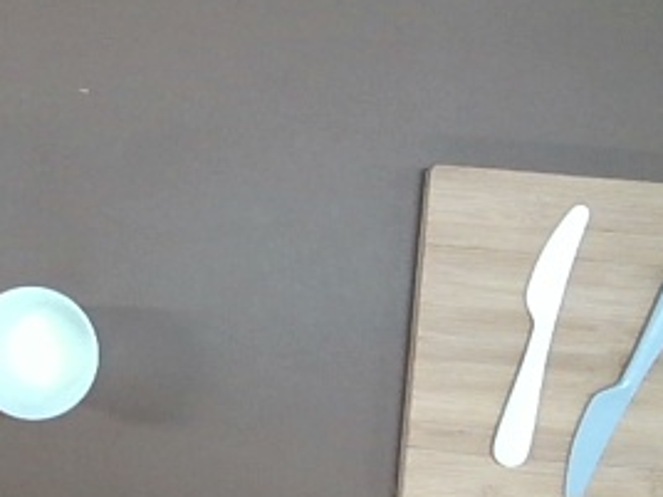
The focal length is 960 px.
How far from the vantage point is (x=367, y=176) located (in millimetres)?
644

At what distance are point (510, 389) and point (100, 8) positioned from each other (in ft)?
1.196

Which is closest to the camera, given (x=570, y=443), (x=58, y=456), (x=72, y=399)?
(x=72, y=399)

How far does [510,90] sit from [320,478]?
11.17 inches

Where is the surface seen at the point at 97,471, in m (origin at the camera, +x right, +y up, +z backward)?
(-0.153, -0.146, -0.606)

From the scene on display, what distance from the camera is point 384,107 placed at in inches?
25.54

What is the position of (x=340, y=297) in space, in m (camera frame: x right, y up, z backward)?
(0.004, -0.033, -0.636)

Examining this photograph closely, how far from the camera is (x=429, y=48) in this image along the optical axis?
656mm

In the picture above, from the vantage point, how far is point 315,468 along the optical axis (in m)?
0.626

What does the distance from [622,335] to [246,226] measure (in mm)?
253

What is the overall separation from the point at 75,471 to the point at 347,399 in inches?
7.29

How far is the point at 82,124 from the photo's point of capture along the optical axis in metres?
0.619

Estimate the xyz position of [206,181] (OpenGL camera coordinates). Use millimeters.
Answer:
(-83, 43, -629)

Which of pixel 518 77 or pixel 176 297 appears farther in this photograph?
pixel 518 77

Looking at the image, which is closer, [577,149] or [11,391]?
[11,391]

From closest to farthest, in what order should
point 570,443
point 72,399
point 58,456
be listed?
point 72,399, point 58,456, point 570,443

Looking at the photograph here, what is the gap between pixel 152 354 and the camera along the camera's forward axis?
2.021 feet

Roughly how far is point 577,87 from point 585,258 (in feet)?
0.371

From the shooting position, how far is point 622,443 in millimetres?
646

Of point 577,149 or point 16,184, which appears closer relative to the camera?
point 16,184

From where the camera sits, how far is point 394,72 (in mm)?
651

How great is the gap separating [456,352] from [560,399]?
0.074m

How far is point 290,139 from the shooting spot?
2.094ft
